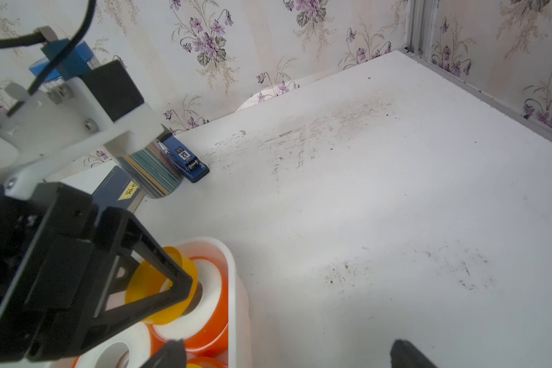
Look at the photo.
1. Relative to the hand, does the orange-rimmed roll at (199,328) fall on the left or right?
Left.
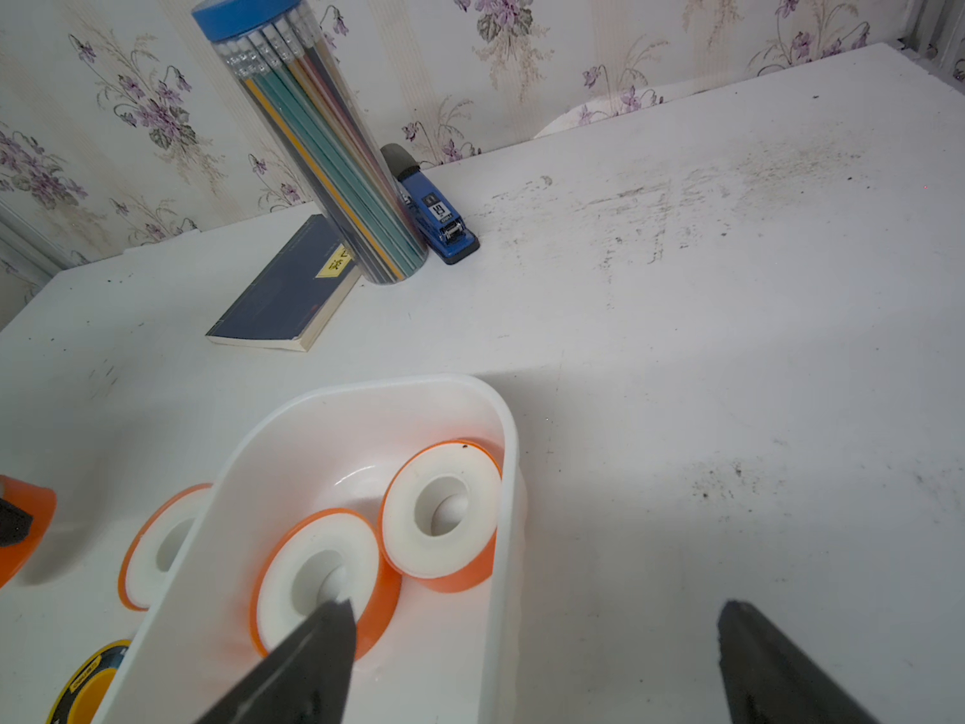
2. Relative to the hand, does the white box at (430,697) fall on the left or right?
Left.
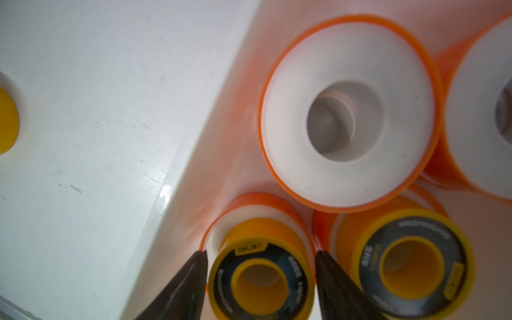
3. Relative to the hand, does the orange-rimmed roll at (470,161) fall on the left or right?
Right.
